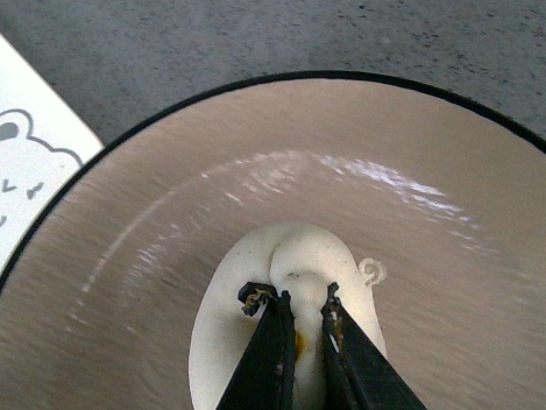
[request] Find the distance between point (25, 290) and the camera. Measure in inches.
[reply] 6.4 inches
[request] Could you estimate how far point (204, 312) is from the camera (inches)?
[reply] 4.3 inches
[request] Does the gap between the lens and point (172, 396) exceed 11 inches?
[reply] No
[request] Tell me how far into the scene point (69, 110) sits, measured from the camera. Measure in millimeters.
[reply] 259 millimeters
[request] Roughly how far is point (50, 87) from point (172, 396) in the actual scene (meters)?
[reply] 0.200 meters
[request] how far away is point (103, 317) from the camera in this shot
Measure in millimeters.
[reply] 170 millimeters
